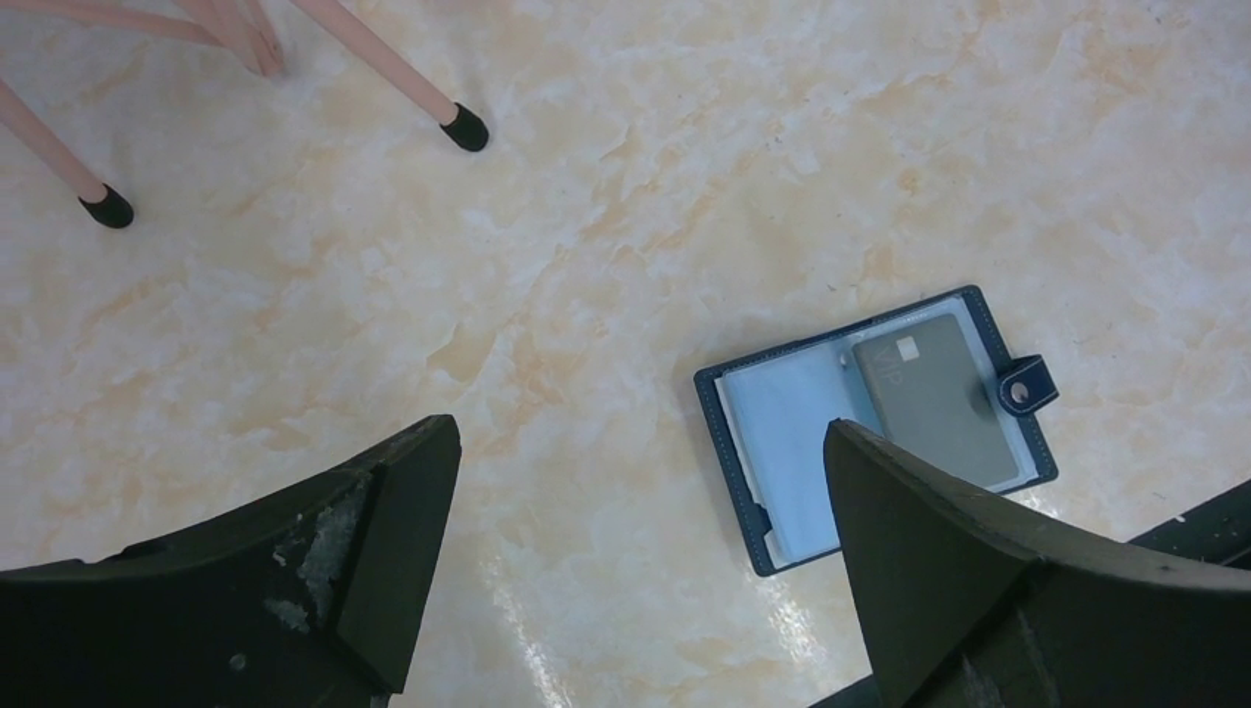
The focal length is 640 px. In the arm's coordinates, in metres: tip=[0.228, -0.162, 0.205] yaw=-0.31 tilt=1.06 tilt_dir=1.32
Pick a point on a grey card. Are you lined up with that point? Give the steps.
Grey card: pixel (937, 400)
Where the gripper would land, going straight down: (676, 457)
Gap right in the image ≈ 0.129 m
Gap up in the image ≈ 0.027 m
Image right, in the arm's axes = (cos(yaw), sin(yaw)) = (cos(-0.31), sin(-0.31)) = (0.952, -0.305)
Image up, in the arm's axes = (-sin(yaw), cos(yaw)) = (0.305, 0.952)
Move = gap right × image right + gap up × image up = 0.129 × (0.952, -0.305) + 0.027 × (0.305, 0.952) = (0.131, -0.014) m
New position = tip + move = (0.228, -0.162) + (0.131, -0.014) = (0.359, -0.176) m
Distance to move = √(0.131² + (-0.014)²) = 0.132 m
Lined up (within 0.02 m)? 0.132 ≥ 0.02, so no
